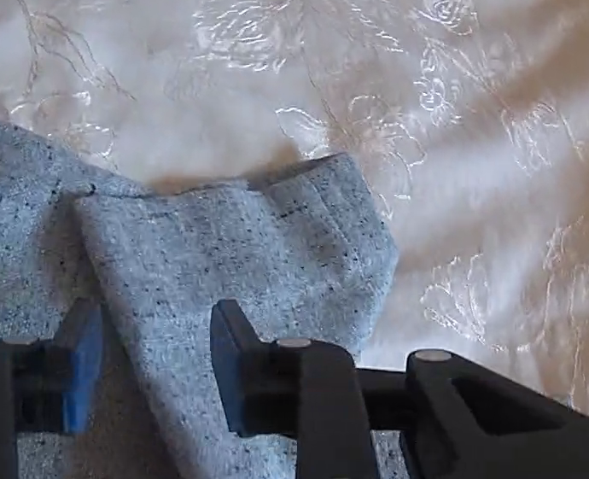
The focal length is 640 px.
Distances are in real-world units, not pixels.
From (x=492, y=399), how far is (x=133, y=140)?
0.18 m

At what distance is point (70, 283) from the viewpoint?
0.18 meters

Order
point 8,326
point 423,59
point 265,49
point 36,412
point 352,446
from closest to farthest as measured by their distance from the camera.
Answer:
point 352,446, point 36,412, point 8,326, point 265,49, point 423,59

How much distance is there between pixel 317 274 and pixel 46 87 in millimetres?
119

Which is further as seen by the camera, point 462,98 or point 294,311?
point 462,98

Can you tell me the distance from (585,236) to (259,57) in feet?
0.75

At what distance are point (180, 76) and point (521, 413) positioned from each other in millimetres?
211

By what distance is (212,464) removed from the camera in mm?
178

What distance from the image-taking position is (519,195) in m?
0.36

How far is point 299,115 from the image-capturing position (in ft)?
0.95

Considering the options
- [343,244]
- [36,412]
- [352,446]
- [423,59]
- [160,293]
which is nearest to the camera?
[352,446]

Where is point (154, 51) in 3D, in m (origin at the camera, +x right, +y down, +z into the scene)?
(-0.056, -0.077, 0.251)

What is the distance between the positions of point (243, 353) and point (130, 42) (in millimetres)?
184

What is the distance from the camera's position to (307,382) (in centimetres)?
8.8

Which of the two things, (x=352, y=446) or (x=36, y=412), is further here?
(x=36, y=412)

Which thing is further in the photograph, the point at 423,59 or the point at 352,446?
the point at 423,59

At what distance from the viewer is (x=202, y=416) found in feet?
0.60

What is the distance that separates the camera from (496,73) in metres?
0.40

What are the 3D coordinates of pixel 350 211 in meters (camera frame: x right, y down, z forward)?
(0.023, -0.011, 0.258)

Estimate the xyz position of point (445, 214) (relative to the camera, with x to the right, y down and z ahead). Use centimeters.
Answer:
(7.8, -1.1, 32.4)

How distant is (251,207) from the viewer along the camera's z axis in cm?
23.0

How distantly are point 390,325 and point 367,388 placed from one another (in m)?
0.19

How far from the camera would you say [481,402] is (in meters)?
0.09
